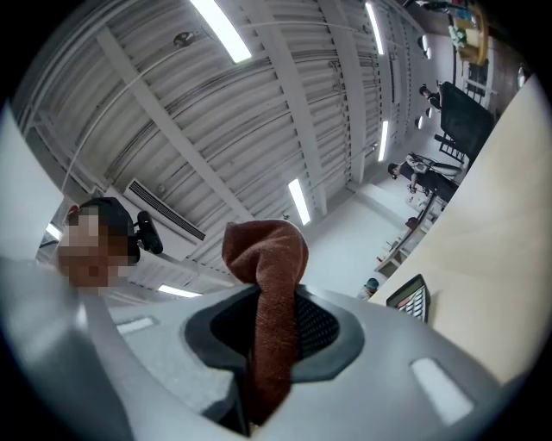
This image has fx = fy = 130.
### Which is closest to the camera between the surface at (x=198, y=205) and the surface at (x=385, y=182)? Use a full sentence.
Of the surface at (x=198, y=205) and the surface at (x=385, y=182), the one in front from the camera's view is the surface at (x=198, y=205).

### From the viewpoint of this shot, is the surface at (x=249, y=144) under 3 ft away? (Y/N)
N.

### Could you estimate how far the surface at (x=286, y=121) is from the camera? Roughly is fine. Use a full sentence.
The distance from the camera to the surface at (x=286, y=121) is 6 ft.

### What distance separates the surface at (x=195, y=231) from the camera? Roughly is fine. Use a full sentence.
In camera coordinates, the surface at (x=195, y=231) has a depth of 7 ft.

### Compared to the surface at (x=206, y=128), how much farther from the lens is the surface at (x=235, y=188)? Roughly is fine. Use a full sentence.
Subtracting the depth of the surface at (x=206, y=128) from that of the surface at (x=235, y=188) gives 3 ft.

